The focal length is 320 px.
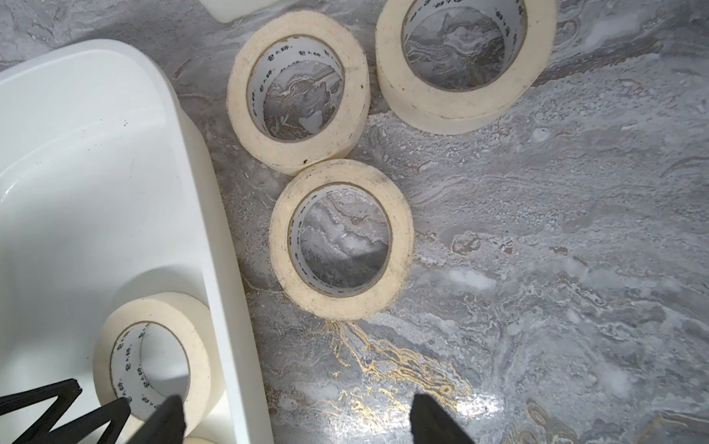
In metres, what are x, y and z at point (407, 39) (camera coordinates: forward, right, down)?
(0.290, 0.042, -0.144)

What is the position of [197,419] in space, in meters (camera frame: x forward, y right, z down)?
(0.244, -0.129, 0.151)

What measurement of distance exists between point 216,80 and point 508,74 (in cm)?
24.7

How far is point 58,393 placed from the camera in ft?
0.702

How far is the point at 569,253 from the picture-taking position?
270 millimetres

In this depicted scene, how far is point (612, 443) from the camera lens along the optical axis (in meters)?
0.261

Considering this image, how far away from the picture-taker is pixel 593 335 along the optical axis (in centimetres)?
26.6

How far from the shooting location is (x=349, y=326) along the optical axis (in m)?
0.279

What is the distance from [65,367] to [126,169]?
20.2 cm

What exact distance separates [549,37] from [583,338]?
0.199 m

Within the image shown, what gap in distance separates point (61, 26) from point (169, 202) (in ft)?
0.786

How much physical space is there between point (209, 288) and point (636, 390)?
304mm

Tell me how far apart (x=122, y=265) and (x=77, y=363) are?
10.7 centimetres

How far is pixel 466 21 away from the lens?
0.944 ft

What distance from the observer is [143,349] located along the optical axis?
11.28 inches

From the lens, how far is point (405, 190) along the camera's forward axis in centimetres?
28.2

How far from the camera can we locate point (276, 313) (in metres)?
0.284

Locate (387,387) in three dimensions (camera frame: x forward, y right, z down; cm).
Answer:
(27.4, 2.5, 12.8)
